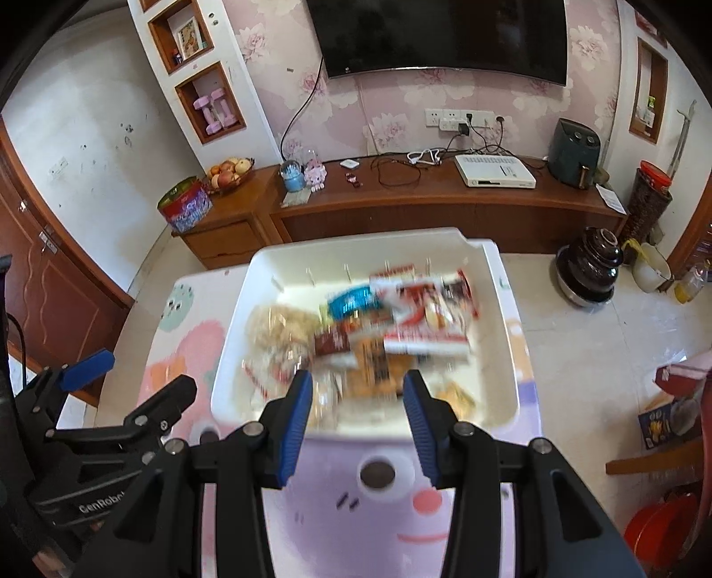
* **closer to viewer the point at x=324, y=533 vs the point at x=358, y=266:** the point at x=324, y=533
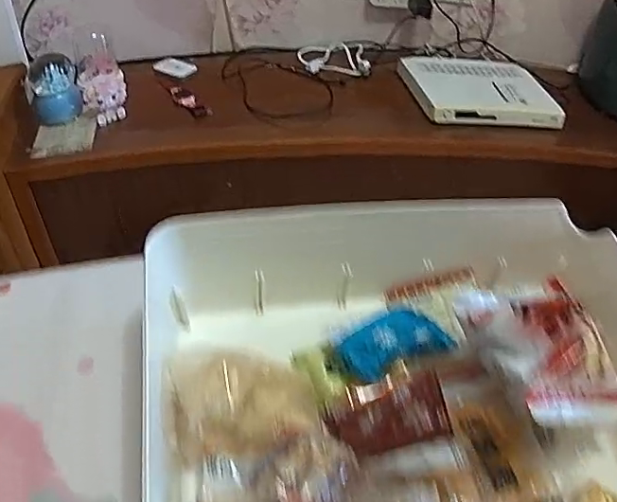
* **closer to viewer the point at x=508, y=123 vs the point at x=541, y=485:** the point at x=541, y=485
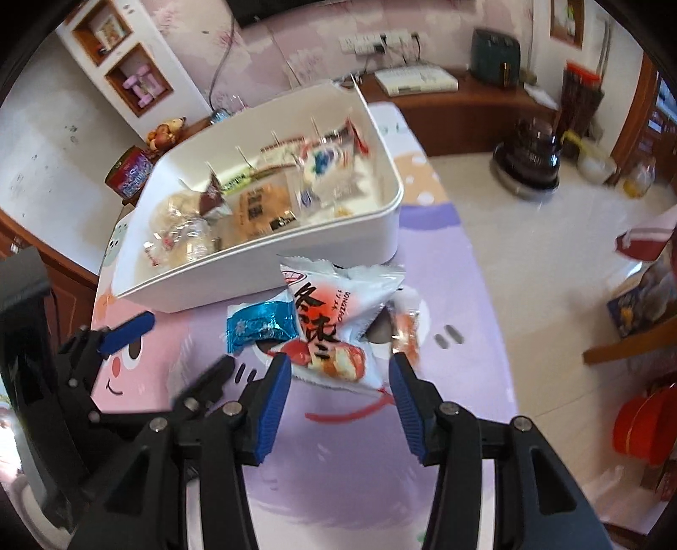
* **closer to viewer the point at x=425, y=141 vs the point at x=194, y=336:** the point at x=194, y=336
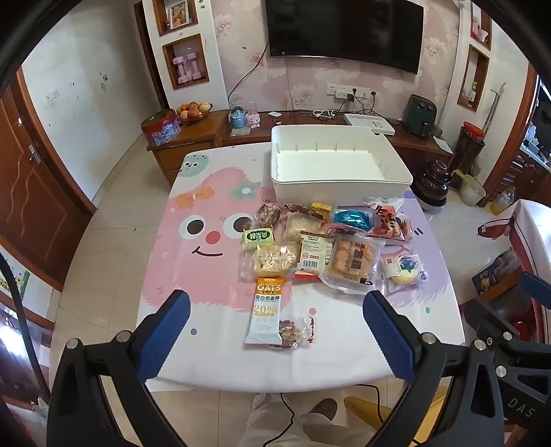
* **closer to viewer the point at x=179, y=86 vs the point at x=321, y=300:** the point at x=321, y=300
